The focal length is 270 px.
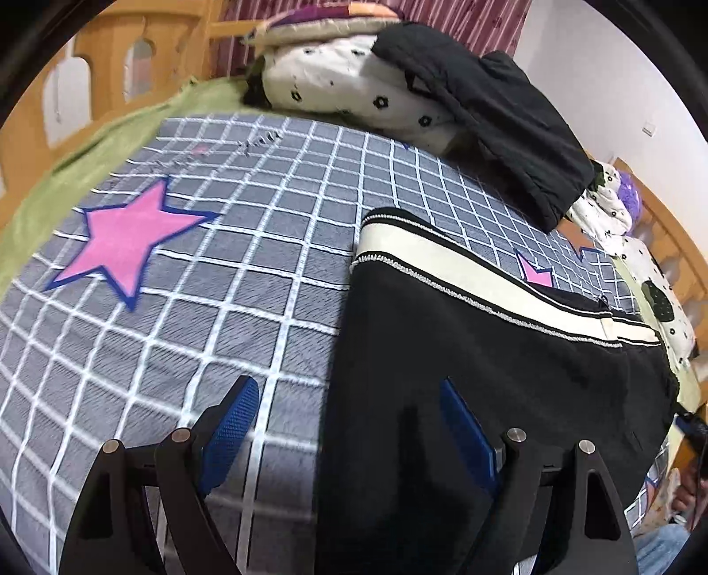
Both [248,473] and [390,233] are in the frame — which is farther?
[390,233]

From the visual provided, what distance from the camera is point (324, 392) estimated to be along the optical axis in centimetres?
15.1

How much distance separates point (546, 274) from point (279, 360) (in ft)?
1.170

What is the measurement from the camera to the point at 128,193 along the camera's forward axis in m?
0.212

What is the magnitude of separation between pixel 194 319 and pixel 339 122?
469 mm

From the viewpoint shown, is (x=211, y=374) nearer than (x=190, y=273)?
Yes

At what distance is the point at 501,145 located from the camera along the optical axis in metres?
0.336

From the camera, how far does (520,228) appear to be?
368mm

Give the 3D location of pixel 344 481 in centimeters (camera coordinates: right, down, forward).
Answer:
(-0.2, 7.7, 10.3)

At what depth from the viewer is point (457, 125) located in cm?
41.3

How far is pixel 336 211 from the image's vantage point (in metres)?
0.258

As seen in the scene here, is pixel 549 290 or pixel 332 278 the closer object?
pixel 332 278

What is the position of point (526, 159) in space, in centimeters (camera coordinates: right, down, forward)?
(30.3, -25.2, 34.2)

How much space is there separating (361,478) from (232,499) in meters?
0.065

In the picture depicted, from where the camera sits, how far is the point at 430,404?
0.437ft

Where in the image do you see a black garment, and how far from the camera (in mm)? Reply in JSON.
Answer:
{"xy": [509, 124], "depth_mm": 322}

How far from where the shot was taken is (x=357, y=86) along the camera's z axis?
1.182ft

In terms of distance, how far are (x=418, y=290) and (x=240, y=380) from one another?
117mm

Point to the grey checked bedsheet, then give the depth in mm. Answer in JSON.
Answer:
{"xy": [199, 288], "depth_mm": 171}
